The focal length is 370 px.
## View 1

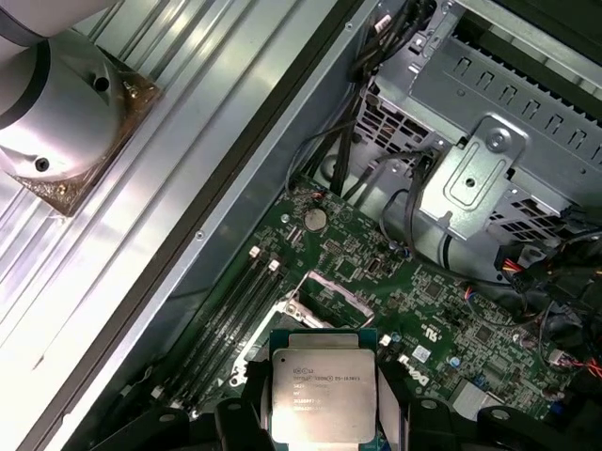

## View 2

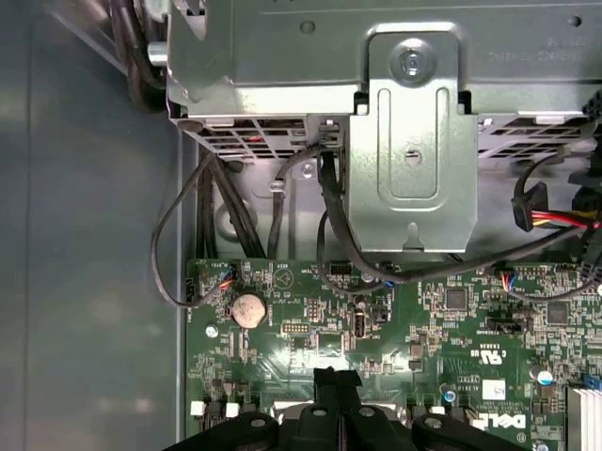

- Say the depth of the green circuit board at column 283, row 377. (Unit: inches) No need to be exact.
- ~9 inches
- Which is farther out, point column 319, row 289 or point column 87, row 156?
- Point column 319, row 289
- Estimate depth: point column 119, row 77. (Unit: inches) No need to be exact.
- ~6 inches
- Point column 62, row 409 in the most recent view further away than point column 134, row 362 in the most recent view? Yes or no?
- No
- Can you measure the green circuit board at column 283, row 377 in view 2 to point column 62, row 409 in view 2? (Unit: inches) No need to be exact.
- ~5 inches
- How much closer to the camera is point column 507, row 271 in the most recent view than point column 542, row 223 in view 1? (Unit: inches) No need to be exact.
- 3 inches
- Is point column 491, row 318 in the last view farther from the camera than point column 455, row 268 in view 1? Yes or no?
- No
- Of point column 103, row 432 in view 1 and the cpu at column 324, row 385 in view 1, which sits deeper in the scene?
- Point column 103, row 432 in view 1
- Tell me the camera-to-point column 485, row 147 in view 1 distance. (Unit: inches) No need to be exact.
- ~10 inches
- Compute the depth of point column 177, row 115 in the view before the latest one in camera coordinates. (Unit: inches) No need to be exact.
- ~15 inches
